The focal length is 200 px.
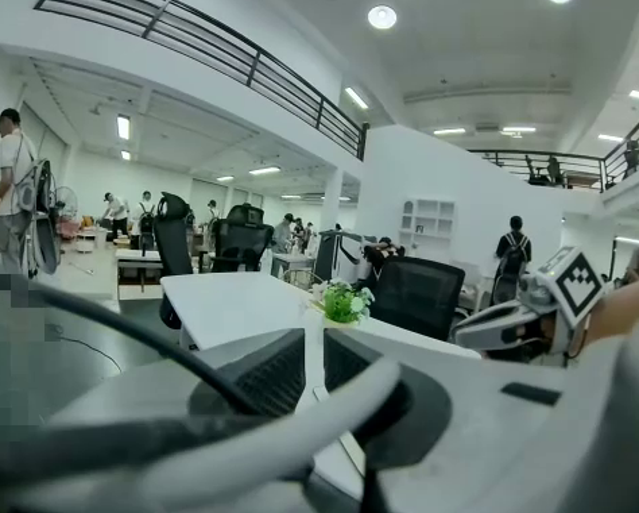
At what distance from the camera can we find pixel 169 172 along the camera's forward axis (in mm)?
4027

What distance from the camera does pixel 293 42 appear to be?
248.9 cm

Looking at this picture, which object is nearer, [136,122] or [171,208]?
[171,208]

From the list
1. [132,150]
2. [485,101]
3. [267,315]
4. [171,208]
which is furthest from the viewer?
[485,101]

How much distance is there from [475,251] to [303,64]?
462.3 cm

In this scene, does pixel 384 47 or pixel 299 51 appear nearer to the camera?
pixel 299 51

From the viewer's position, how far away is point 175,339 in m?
1.486

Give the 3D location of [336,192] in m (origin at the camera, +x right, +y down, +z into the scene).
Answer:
(0.343, -1.267, 3.877)

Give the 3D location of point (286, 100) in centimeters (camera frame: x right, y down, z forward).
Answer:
(-53.4, -254.2, 270.7)

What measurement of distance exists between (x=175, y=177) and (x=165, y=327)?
14.030 ft

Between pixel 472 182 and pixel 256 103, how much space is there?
3.751 m

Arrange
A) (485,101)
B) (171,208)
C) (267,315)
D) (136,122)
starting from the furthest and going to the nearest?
(485,101) > (136,122) > (171,208) > (267,315)

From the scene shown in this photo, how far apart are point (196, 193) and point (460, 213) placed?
5949mm

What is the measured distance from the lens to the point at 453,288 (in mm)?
984

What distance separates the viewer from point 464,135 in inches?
231.95

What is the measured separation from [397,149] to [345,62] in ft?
7.655

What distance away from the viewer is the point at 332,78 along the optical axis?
3445mm

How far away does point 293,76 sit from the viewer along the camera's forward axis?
259.4 cm

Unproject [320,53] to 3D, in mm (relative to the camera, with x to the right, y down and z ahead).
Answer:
(57, -4242, 3016)

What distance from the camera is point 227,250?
5.261 feet

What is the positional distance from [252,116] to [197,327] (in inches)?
107.01

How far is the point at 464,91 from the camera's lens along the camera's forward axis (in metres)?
4.182
